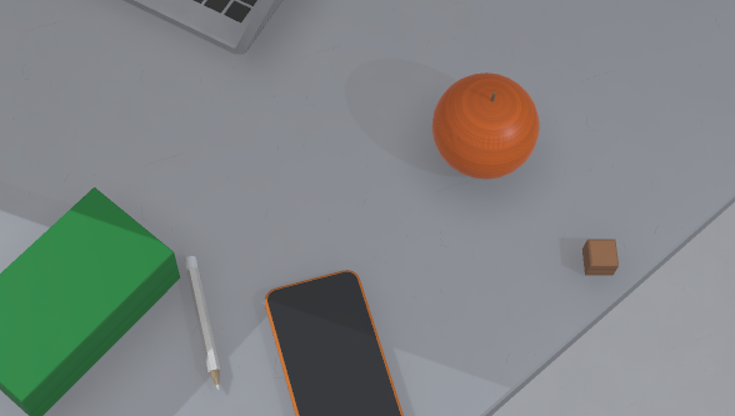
Question: Okay, point [663, 26] versus the box at [63, 302]: which one's closer to the camera? Tell me briefly.
Answer: The box at [63, 302].

Question: I need the actual distance from the block at [600, 257] to the pencil at [203, 319], not the on-screen one. No need to be exact. Tell me briefly.
Answer: Straight line: 29 cm.

Question: what depth is the pencil at [203, 319] at
No need to be exact. Tell me briefly.
Answer: About 83 cm.

Question: Along the viewing direction, how far away is the phone at [338, 376]? No need to be exact. Tell me briefly.
Answer: About 82 cm.

